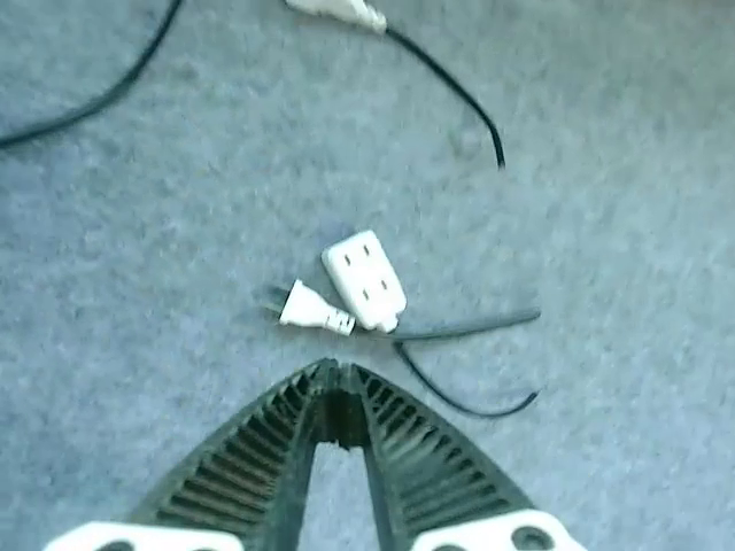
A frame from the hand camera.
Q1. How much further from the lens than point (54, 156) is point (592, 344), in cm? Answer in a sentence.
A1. Depth difference is 9.1 centimetres.

